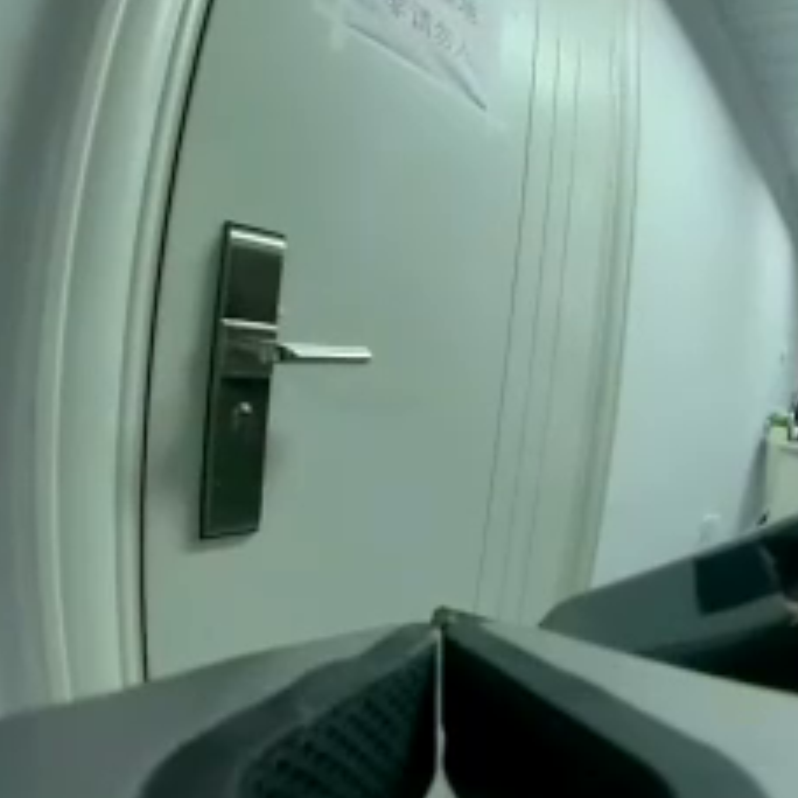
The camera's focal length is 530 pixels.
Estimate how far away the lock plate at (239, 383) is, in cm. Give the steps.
True span ~ 32.5 cm
Edge pixels: (226, 536), (254, 229)
Apparent span = sqrt((254 - 226)**2 + (536 - 229)**2) = 308 px
Depth = focal length * true span / apparent span = 530 * 32.5 / 308 = 55.9 cm
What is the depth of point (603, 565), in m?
1.273
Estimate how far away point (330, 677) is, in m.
0.081
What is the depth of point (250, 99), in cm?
50.4
